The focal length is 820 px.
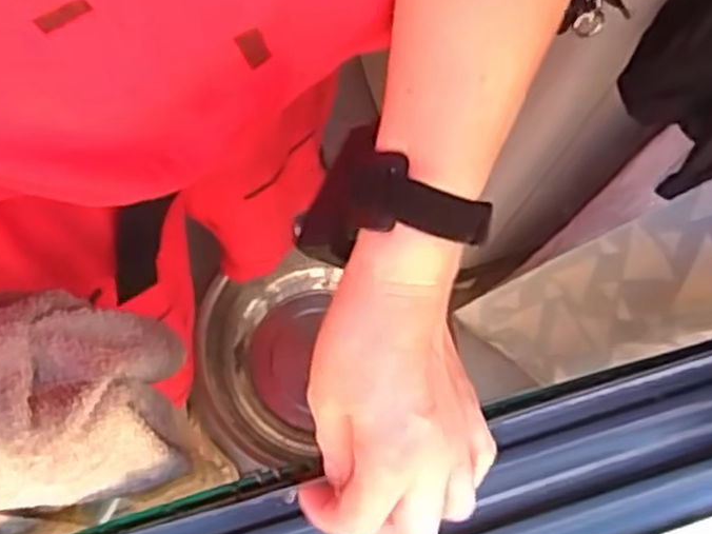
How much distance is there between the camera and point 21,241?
475 mm

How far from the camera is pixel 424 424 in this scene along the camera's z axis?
372 millimetres

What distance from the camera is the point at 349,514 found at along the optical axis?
0.384m

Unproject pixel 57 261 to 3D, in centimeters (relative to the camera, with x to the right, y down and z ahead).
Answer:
(-19.2, -0.3, 51.2)

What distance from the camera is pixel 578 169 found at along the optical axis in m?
0.841

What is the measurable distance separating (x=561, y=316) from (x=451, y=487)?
71.3 centimetres

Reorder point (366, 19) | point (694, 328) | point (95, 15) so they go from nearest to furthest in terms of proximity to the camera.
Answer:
point (95, 15), point (366, 19), point (694, 328)

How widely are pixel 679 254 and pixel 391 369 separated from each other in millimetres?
516

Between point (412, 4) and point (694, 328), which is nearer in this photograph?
point (412, 4)

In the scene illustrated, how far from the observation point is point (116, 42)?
11.38 inches

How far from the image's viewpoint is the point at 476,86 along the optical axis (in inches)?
13.55

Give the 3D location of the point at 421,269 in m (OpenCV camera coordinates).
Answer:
(0.028, 0.001, 0.363)

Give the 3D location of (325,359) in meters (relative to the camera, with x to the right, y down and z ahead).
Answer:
(-0.014, 0.043, 0.380)

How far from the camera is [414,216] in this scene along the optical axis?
0.357 metres

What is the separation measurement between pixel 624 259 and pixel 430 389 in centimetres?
57.4

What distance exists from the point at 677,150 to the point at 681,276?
22.3 centimetres

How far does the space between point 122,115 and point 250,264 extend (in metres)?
0.720

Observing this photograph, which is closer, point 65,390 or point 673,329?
point 65,390

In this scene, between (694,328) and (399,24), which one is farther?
(694,328)

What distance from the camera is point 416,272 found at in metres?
0.363

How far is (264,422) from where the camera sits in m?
1.245

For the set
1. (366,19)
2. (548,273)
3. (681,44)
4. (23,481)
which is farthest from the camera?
(548,273)

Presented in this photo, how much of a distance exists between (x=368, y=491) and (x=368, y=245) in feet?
0.367
